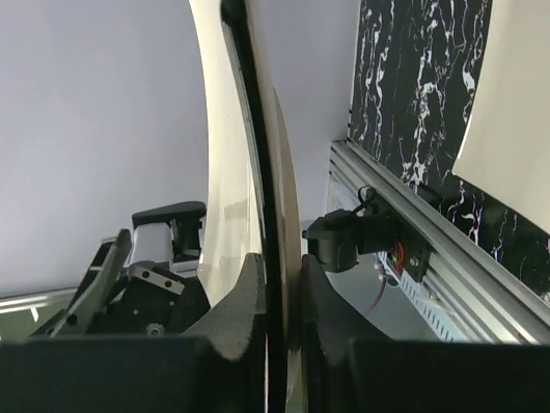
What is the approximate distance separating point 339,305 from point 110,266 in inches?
10.07

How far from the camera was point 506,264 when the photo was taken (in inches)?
16.87

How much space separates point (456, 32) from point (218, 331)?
1.651 feet

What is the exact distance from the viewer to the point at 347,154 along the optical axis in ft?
2.738

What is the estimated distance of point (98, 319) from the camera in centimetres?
30.5

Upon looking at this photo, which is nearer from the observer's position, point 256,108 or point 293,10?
point 256,108

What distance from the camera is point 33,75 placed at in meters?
0.719

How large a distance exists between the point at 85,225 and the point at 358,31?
2.214 ft

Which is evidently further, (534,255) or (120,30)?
(120,30)

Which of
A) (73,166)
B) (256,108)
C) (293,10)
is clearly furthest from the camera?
(73,166)

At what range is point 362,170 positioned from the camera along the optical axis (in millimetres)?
765

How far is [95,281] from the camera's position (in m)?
0.299

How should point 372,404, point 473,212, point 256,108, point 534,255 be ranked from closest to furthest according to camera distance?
point 372,404
point 256,108
point 534,255
point 473,212

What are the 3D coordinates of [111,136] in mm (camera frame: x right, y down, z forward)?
(-317, -136, 798)

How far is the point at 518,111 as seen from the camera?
328mm

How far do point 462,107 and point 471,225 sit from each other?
0.465ft

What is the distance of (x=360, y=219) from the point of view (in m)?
0.631

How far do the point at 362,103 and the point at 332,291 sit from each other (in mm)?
684

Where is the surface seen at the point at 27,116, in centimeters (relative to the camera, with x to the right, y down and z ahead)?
(-44.9, -16.3, 74.9)

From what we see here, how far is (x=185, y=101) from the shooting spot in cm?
79.4

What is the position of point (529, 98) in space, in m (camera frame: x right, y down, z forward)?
(0.204, -0.087, 0.314)

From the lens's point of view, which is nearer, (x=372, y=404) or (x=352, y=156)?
(x=372, y=404)

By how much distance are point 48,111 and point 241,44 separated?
805 mm
